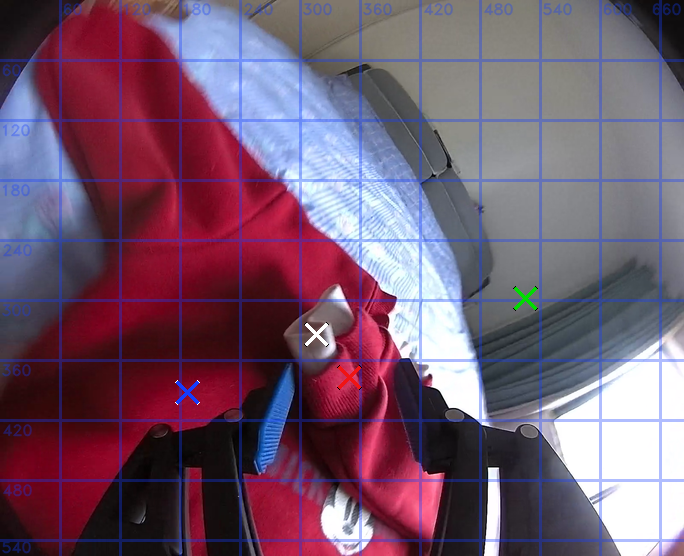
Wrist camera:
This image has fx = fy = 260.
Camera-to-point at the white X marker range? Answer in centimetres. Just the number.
13.5
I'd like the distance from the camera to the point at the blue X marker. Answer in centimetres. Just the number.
10.3
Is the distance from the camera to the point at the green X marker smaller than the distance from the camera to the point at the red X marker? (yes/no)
No.
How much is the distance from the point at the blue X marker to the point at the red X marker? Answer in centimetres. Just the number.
8.4
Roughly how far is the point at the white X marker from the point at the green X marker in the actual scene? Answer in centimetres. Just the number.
254.9
